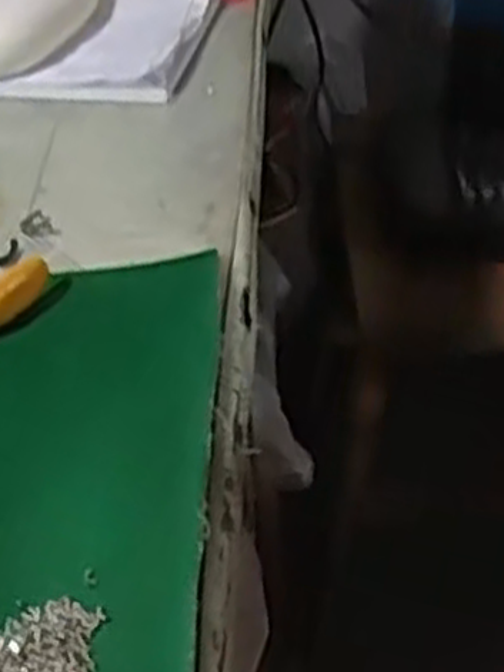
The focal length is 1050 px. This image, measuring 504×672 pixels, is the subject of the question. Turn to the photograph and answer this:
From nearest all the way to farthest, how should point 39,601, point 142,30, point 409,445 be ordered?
point 39,601, point 142,30, point 409,445

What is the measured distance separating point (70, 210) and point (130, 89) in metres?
0.09

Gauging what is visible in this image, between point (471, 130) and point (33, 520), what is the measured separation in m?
0.80

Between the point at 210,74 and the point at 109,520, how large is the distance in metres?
0.30

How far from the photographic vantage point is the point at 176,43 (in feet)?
1.82

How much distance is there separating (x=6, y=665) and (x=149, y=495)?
0.230 feet

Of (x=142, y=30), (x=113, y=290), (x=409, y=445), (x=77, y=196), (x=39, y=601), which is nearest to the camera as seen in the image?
(x=39, y=601)

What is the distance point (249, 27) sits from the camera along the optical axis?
60.6cm

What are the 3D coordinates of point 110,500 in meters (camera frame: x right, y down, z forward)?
(-0.046, 0.053, 0.340)

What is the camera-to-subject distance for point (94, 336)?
1.339 feet

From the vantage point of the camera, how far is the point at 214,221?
1.505 ft

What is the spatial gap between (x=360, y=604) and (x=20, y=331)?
88.8 cm

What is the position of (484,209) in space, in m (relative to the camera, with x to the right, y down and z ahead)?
(0.213, -0.115, 0.972)

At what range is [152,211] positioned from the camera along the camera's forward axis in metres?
0.48

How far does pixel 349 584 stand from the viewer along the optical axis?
1202 mm

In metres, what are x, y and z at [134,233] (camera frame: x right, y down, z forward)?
(-0.050, -0.043, 0.466)

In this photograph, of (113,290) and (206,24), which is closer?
(113,290)

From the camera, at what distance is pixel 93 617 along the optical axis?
30.8 centimetres

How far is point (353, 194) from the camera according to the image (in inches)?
37.81

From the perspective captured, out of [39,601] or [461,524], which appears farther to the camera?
[461,524]

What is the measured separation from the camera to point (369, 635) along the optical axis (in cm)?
123.4

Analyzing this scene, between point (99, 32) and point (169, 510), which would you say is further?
point (99, 32)

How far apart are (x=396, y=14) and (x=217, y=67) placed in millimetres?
390
